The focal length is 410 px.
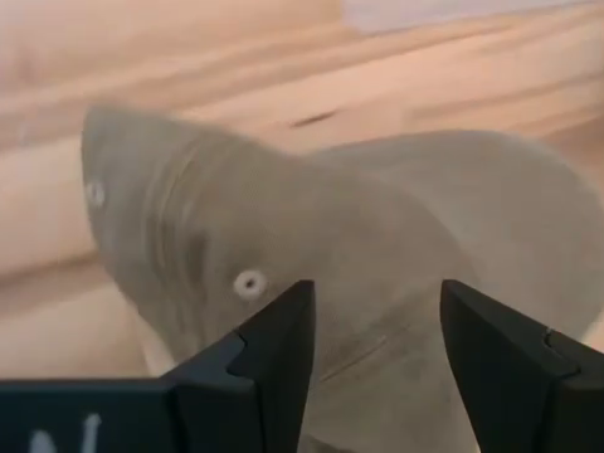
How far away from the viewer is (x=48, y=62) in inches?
7.41

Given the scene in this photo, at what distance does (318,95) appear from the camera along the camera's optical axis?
200mm

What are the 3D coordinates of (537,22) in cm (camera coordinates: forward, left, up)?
(22.1, -13.6, 11.8)

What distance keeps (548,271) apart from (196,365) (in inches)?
7.50

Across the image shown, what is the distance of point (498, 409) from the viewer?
2.77 inches

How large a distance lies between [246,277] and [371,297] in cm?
5.2

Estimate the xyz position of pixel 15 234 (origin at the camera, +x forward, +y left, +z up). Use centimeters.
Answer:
(17.7, 11.6, -0.3)

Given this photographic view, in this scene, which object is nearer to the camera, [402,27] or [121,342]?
[121,342]

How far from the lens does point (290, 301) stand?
0.299 ft

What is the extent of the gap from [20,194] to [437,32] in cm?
21.2

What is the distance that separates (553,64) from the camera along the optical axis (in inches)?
8.60

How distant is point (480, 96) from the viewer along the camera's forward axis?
0.690 feet

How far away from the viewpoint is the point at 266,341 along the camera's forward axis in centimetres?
7.2

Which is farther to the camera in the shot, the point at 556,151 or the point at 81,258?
the point at 556,151

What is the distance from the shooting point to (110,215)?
17.3 cm

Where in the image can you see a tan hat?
(378,214)

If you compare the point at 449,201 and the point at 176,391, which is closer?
the point at 176,391

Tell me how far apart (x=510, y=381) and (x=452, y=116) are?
0.170 metres
